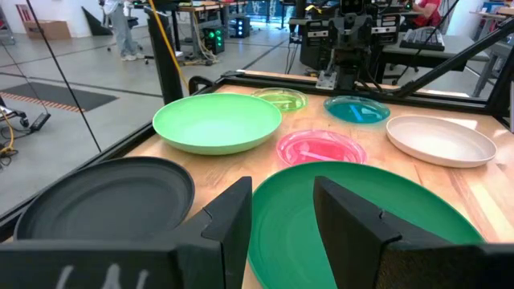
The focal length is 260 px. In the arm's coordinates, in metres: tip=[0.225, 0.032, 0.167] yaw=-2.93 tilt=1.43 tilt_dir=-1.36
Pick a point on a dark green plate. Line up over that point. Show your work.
Dark green plate: pixel (286, 252)
Spot straight below the gripper: below the image
Offset right in the image ≈ 0.025 m
Offset up in the image ≈ 0.114 m
Image right, in the arm's axes = (cos(yaw), sin(yaw)) = (cos(-2.93), sin(-2.93)) = (-0.978, -0.210)
Image up, in the arm's axes = (-sin(yaw), cos(yaw)) = (0.210, -0.978)
Move = offset right × image right + offset up × image up = 0.025 × (-0.978, -0.210) + 0.114 × (0.210, -0.978) = (-0.001, -0.117) m
Goal = tip + move = (0.225, 0.032) + (-0.001, -0.117) = (0.224, -0.085) m
Length of the move = √((-0.001)² + (-0.117)²) = 0.117 m
Already lined up (within 0.02 m)? 0.117 ≥ 0.02, so no
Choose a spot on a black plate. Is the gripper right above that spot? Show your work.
Black plate: pixel (124, 200)
Spot straight below the gripper: below the image
Offset right in the image ≈ -0.196 m
Offset up in the image ≈ 0.198 m
Image right, in the arm's axes = (cos(yaw), sin(yaw)) = (cos(-2.93), sin(-2.93)) = (-0.978, -0.210)
Image up, in the arm's axes = (-sin(yaw), cos(yaw)) = (0.210, -0.978)
Move = offset right × image right + offset up × image up = -0.196 × (-0.978, -0.210) + 0.198 × (0.210, -0.978) = (0.233, -0.152) m
Goal = tip + move = (0.225, 0.032) + (0.233, -0.152) = (0.458, -0.120) m
Length of the move = √(0.233² + (-0.152)²) = 0.278 m
Lined up (within 0.02 m)? 0.278 ≥ 0.02, so no
